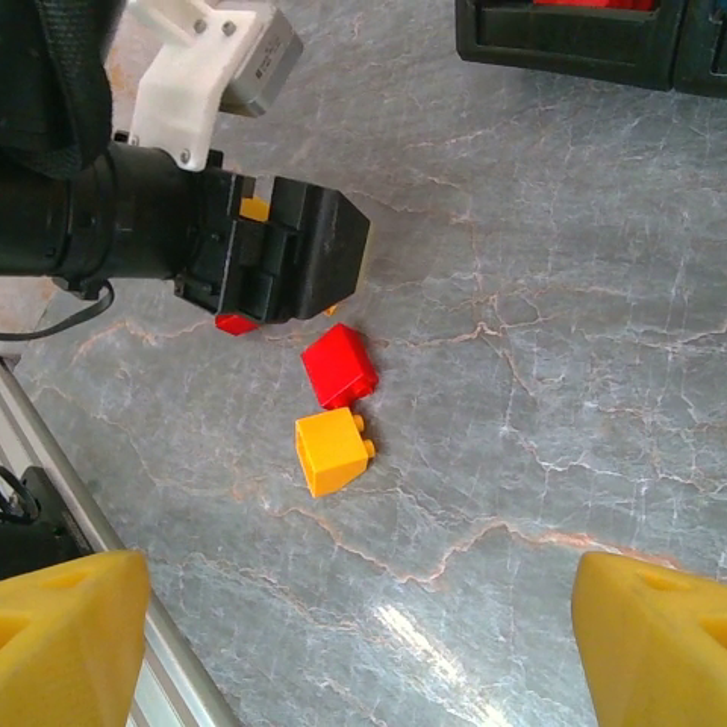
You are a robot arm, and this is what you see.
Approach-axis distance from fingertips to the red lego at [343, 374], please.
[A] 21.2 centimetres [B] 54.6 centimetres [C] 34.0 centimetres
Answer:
A
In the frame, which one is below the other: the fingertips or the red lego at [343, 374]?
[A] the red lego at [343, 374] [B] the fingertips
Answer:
B
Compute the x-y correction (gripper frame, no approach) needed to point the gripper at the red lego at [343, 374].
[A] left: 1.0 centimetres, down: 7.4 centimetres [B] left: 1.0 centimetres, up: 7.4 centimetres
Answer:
A
